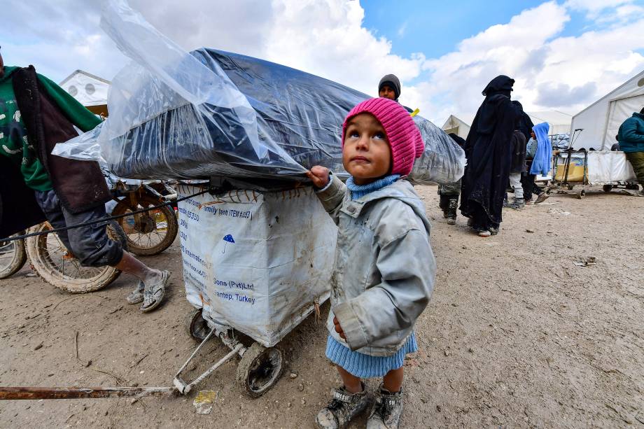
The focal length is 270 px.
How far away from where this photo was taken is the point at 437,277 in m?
2.78

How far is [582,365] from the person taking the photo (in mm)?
1643

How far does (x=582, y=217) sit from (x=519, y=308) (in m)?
4.14

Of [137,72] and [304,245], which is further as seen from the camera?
[304,245]

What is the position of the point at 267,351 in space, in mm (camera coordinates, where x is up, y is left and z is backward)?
(-777, 311, -1539)

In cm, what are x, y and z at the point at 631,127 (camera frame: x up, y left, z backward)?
(196, -694, -609)

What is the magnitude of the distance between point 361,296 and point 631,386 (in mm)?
1800

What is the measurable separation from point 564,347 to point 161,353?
267 centimetres

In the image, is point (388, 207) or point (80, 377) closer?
point (388, 207)

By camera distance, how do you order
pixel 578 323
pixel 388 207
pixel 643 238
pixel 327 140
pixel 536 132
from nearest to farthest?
pixel 388 207
pixel 327 140
pixel 578 323
pixel 643 238
pixel 536 132

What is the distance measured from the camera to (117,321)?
85.7 inches

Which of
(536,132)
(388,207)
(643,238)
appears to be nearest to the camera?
(388,207)

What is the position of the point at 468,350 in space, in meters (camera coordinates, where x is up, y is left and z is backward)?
(-0.91, -0.98, -1.81)

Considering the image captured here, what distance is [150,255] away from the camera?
3367 mm

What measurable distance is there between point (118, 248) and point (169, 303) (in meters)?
0.63

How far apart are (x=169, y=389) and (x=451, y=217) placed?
460cm

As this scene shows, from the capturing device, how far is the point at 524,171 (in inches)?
230

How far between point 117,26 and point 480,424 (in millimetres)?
2243

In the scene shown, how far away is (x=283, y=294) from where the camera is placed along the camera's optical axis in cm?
145

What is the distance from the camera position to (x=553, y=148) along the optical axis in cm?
1045

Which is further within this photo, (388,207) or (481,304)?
(481,304)

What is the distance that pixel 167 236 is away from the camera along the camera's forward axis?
3.40 metres

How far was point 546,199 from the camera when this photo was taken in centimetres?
676
